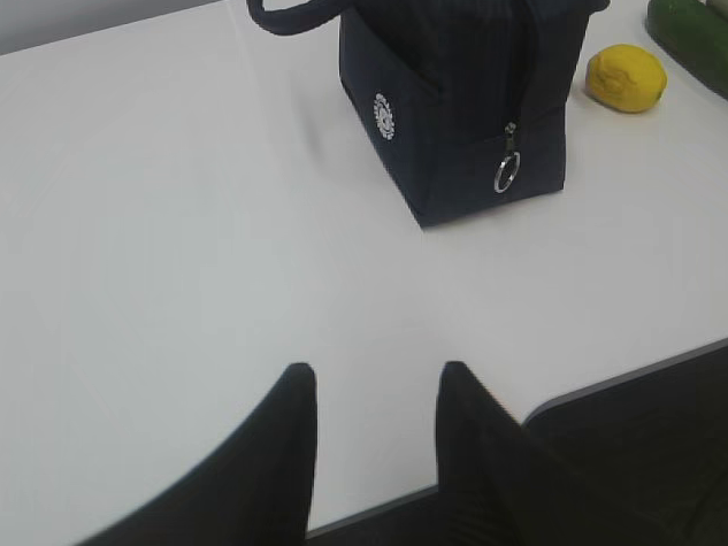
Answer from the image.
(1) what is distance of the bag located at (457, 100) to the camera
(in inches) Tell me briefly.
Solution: Somewhere near 14.1 inches.
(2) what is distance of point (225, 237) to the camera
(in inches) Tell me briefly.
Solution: Somewhere near 18.1 inches.
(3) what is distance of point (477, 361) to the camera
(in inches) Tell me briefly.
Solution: Somewhere near 14.9 inches.
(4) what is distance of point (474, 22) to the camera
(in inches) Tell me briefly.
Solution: Somewhere near 12.6 inches.
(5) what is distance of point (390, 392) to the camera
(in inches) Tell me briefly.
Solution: Somewhere near 14.6 inches.
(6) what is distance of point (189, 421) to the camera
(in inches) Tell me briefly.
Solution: Somewhere near 14.7 inches.
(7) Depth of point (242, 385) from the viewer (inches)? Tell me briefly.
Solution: Roughly 15.1 inches from the viewpoint.
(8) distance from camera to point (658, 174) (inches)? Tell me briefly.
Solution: That's 18.2 inches.
